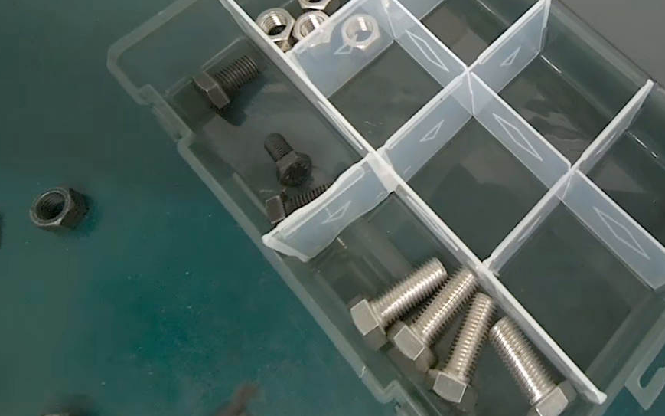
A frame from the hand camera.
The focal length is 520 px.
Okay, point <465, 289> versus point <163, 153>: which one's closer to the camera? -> Point <465, 289>.
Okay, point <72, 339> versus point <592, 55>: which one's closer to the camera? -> Point <592, 55>.
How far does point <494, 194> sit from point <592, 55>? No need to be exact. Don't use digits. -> Four inches.
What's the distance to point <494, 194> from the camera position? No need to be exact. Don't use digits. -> Twelve inches.
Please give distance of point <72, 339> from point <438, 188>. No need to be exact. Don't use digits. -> Eight inches.
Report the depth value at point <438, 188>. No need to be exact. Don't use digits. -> Twelve inches.
